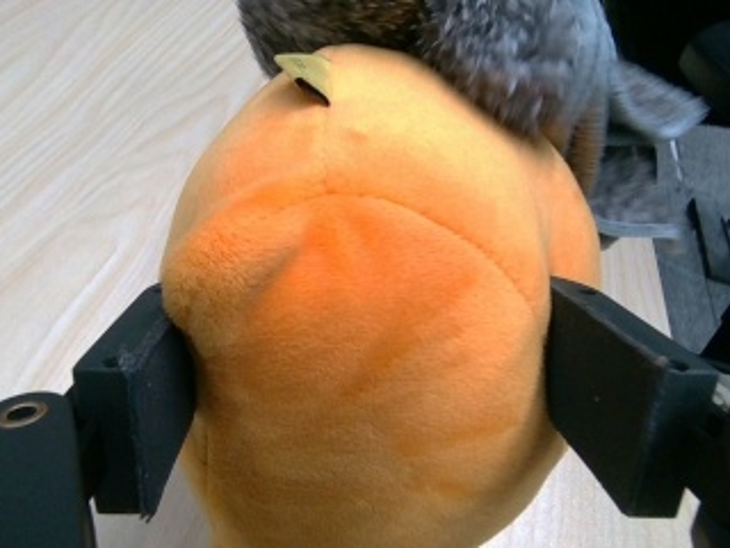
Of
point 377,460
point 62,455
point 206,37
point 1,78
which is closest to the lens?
point 62,455

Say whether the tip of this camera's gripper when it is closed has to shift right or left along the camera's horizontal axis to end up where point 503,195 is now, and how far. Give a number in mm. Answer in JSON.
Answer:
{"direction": "right", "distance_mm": 22}

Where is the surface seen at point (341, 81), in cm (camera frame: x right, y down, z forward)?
(-0.4, -3.2, 8.2)

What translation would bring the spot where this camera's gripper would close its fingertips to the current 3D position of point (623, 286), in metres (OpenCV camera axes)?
(0.112, -0.002, 0.111)

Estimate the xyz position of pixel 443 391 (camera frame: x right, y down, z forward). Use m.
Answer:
(0.011, 0.017, 0.074)

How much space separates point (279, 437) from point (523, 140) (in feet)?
0.232

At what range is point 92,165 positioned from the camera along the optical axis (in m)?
0.232

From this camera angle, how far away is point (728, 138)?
1.608 meters

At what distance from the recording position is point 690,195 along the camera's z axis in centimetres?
138.7

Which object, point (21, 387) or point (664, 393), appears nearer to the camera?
point (664, 393)

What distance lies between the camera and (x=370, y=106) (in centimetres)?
7.8

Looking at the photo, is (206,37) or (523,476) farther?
(206,37)

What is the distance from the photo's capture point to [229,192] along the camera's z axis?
0.076m

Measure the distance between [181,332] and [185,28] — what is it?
0.325 metres

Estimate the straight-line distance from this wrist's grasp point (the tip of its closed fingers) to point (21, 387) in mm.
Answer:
128

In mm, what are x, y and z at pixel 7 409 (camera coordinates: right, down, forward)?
(-48, 18, 62)

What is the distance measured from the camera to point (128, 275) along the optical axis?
0.194m

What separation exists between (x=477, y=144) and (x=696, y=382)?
45 mm

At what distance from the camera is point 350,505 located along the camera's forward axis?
80 millimetres

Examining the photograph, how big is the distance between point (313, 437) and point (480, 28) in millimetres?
86

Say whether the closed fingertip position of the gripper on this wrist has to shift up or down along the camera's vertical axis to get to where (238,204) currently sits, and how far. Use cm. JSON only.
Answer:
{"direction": "up", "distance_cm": 1.8}

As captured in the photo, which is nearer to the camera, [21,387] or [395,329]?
[395,329]

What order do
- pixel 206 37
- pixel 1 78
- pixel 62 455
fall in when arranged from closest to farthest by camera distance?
pixel 62 455, pixel 1 78, pixel 206 37

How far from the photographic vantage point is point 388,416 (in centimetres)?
7.5

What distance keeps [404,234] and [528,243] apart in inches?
0.82

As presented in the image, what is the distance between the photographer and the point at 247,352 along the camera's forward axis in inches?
2.94

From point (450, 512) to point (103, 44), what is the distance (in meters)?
0.347
